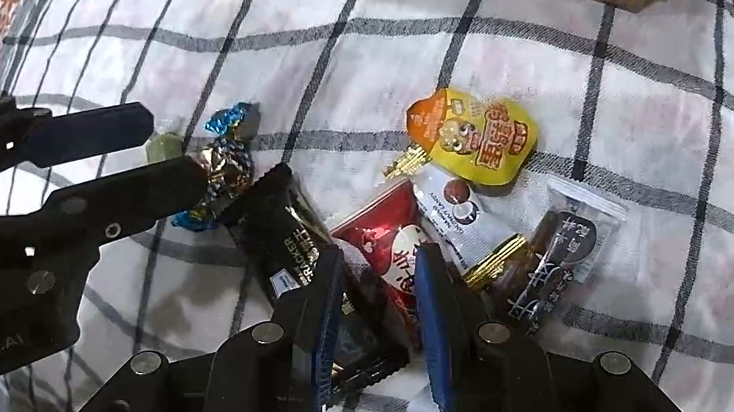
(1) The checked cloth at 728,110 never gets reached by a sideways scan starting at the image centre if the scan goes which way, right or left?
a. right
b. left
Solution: b. left
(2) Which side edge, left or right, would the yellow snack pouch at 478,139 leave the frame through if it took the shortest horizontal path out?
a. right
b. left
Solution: a. right
